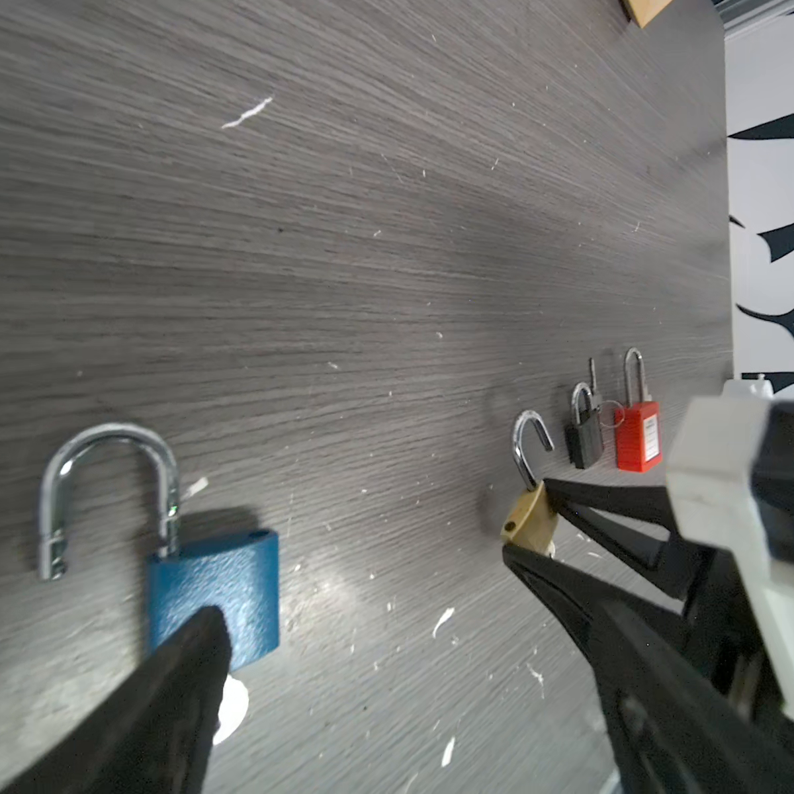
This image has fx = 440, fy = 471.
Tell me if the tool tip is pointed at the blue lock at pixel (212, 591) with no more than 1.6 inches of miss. no
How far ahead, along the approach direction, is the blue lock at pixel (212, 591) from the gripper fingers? approximately 1.1 inches
